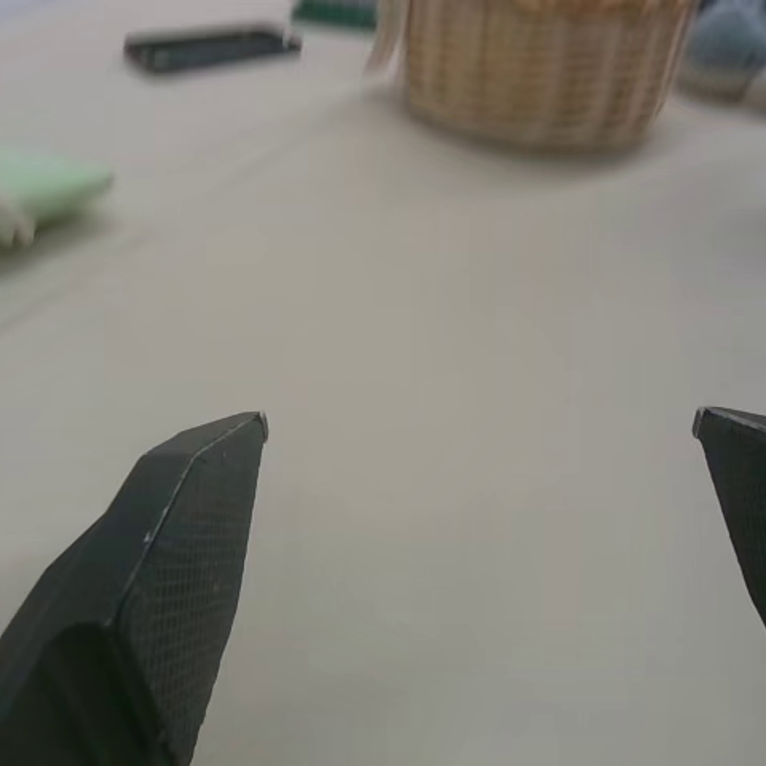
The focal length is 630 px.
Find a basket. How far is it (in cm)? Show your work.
Location: (546, 72)
Edge pixels: (401, 76), (674, 76)
Apparent size = 674 − 401 = 273 px
Actual size ≈ 18.9 cm
Depth = focal length × actual size ÷ apparent size = 630 × 18.9 ÷ 273 = 43.6 cm
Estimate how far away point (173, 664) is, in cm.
6.3
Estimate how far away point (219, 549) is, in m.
0.077
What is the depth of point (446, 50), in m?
0.416
